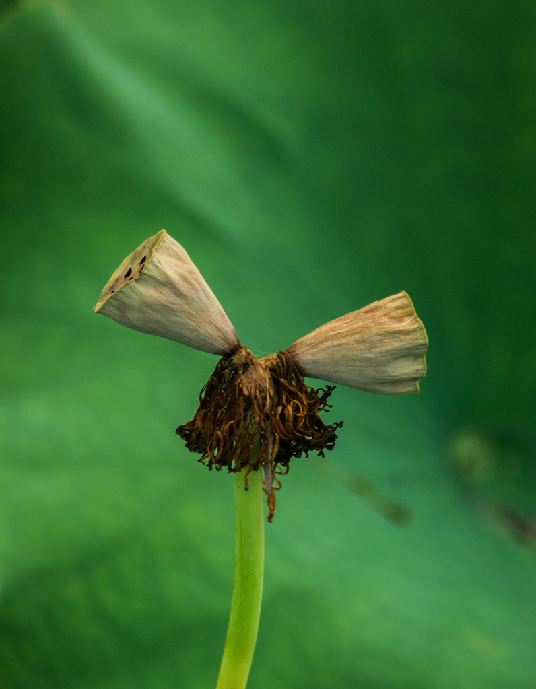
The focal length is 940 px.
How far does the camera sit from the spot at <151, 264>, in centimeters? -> 24.7 centimeters
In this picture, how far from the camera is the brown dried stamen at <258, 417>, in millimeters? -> 269 millimeters
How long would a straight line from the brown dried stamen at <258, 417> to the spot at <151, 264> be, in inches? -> 2.2 inches
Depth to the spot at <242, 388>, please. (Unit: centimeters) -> 26.9 centimeters
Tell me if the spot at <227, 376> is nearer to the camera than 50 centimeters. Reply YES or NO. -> YES
